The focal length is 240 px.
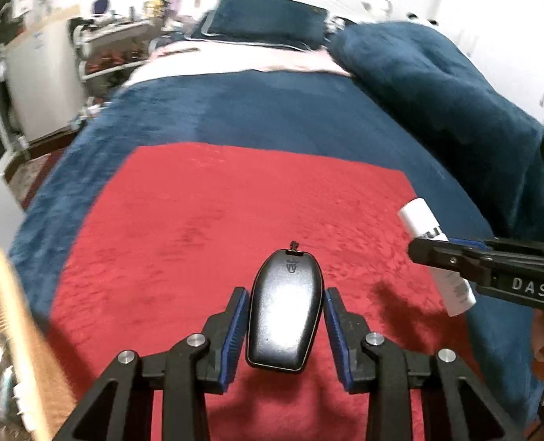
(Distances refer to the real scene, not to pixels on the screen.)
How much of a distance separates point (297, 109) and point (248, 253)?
0.380 metres

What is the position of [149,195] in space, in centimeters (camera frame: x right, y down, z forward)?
(-14.6, -3.0, 26.3)

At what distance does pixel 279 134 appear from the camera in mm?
400

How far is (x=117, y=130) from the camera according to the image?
1.204 ft

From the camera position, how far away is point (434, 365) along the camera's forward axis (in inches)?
2.21

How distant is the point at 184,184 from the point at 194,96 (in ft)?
1.069

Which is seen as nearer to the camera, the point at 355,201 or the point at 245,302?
the point at 245,302

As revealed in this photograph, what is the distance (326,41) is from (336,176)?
4.005 feet

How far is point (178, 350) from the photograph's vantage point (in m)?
0.069

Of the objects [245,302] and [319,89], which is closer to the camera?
[245,302]

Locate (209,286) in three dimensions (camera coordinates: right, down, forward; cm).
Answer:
(-5.6, 5.8, 20.7)

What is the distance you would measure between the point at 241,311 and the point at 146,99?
578 mm

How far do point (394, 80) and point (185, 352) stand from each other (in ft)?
2.265

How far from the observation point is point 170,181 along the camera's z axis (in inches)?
11.18

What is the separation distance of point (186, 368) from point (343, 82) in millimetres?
894

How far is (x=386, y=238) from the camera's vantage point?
0.911 feet

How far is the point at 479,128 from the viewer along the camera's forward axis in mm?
305

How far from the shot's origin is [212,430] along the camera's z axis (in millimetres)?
125

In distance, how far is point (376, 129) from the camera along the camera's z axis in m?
0.488

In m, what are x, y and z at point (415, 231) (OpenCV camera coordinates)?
(0.106, 0.007, 0.157)

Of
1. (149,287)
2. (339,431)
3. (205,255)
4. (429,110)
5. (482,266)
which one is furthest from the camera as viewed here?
(429,110)

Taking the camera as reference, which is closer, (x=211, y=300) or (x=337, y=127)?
(x=211, y=300)

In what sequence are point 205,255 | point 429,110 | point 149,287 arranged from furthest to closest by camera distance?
point 429,110 → point 205,255 → point 149,287
